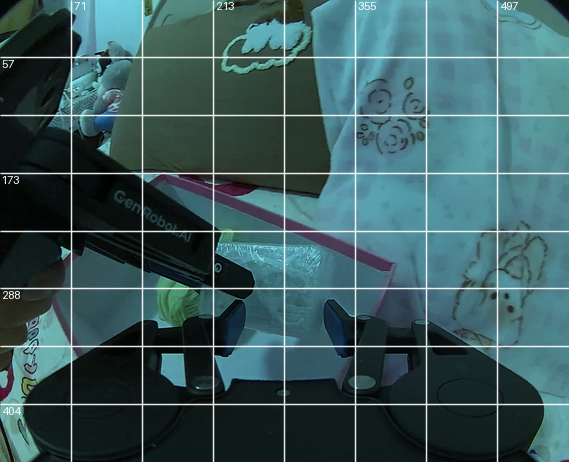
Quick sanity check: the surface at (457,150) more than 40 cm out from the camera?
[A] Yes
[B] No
[B] No
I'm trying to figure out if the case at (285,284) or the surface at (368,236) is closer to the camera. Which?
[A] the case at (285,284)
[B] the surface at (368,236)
[A] the case at (285,284)
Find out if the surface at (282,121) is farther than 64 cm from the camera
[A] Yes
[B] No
[B] No
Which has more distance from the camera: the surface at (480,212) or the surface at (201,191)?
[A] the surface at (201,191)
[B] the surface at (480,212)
[A] the surface at (201,191)
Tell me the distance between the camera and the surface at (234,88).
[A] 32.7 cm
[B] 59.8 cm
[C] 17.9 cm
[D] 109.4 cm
[A] 32.7 cm
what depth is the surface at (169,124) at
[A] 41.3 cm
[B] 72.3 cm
[A] 41.3 cm
